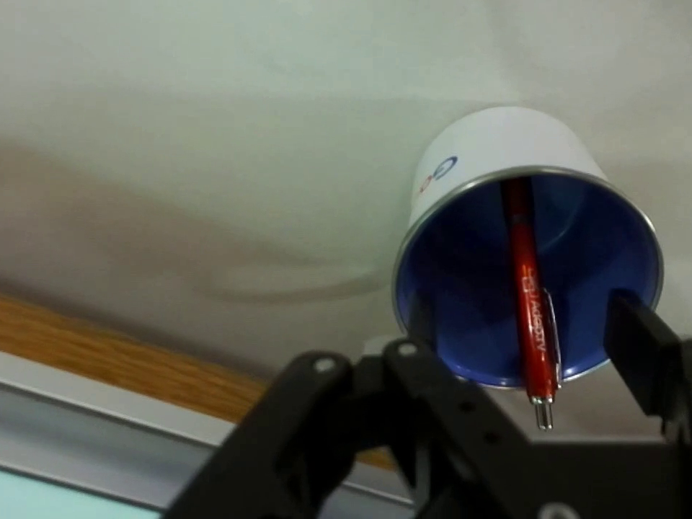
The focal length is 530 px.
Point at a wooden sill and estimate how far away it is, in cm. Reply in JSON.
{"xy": [101, 353], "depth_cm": 20.1}
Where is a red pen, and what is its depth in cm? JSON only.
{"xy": [530, 303], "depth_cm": 20.6}
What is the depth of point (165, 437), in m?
0.199
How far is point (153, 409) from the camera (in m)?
0.194
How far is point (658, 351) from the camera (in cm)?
13.1
